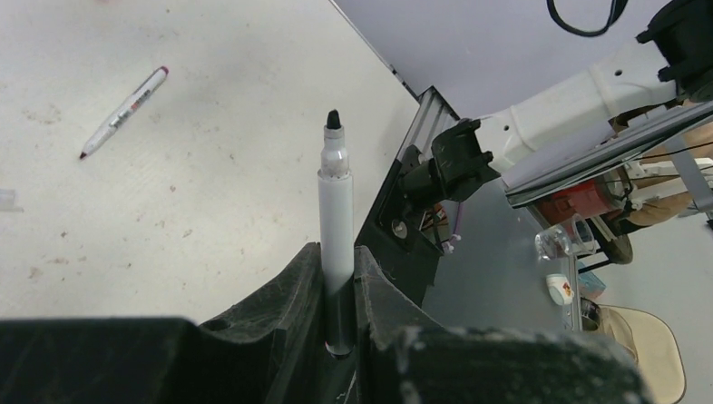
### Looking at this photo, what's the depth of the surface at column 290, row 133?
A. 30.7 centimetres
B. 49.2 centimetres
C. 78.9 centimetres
B. 49.2 centimetres

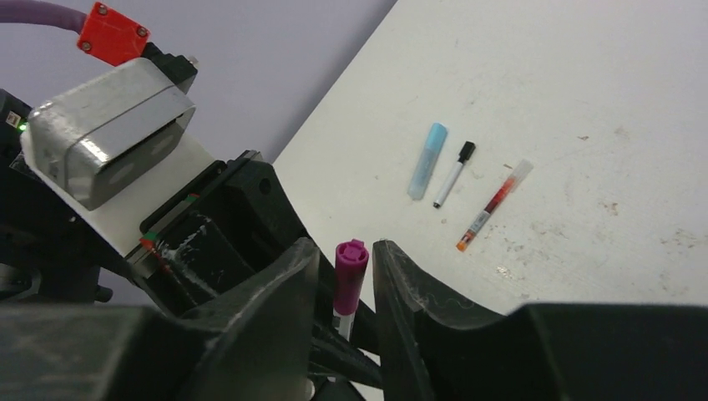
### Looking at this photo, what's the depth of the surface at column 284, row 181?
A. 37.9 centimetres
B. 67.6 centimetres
B. 67.6 centimetres

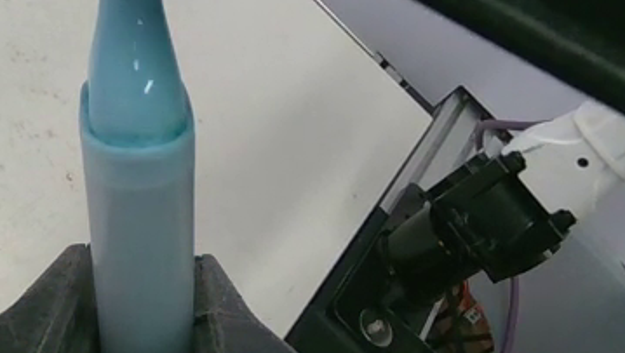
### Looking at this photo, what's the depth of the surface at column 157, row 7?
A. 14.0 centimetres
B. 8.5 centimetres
B. 8.5 centimetres

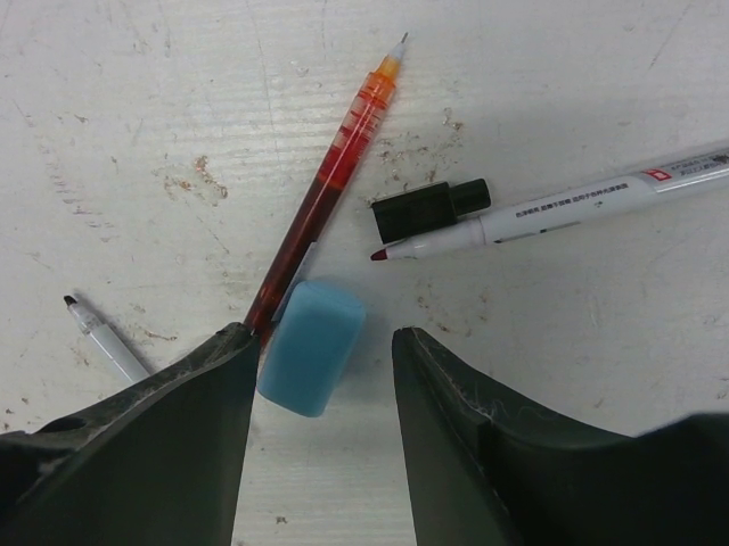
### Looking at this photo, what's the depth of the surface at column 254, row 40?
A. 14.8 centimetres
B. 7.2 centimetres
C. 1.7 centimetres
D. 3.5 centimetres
A. 14.8 centimetres

